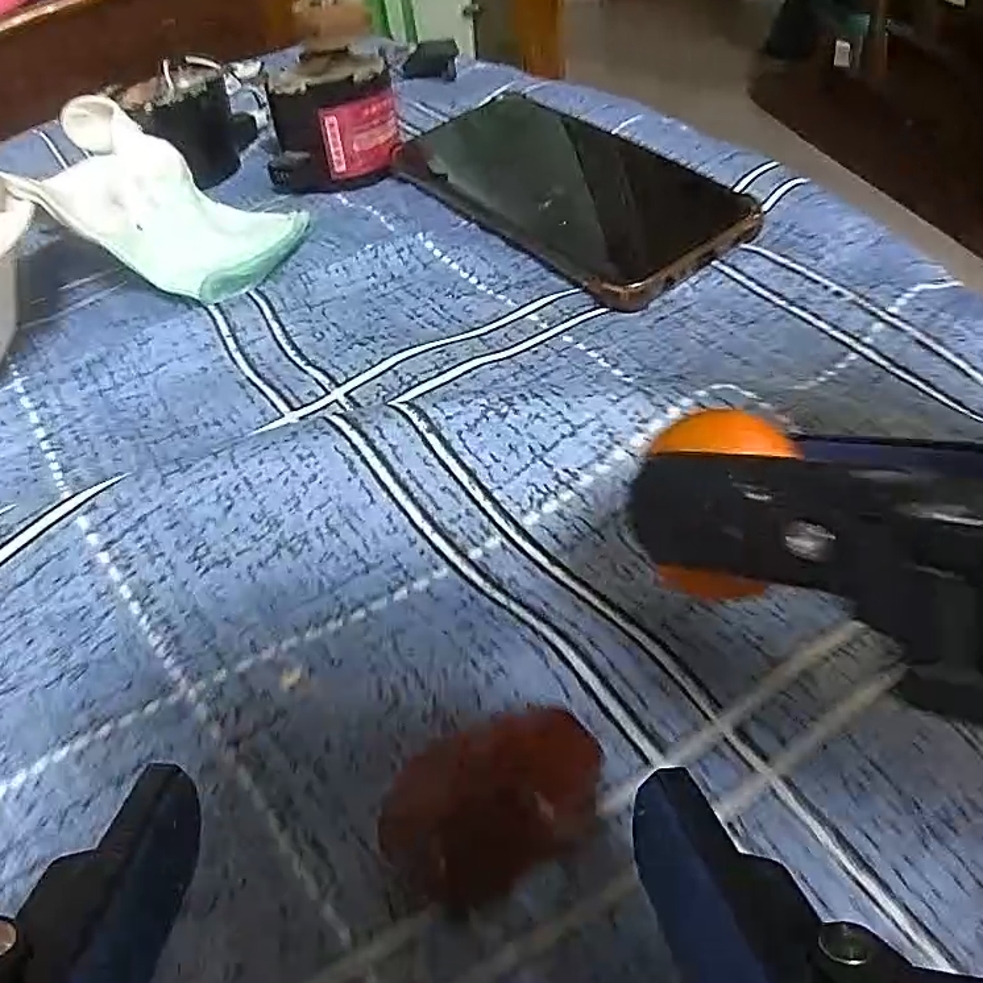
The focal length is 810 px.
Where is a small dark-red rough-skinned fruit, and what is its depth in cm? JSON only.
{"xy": [486, 804], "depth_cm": 13.4}
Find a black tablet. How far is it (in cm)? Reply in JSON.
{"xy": [579, 198], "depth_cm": 28.5}
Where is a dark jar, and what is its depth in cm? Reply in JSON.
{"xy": [334, 119], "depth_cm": 31.7}
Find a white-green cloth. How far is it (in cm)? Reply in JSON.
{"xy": [175, 211], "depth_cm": 28.8}
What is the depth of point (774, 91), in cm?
237.9
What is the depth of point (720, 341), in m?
0.240
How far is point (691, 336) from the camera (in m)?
0.244
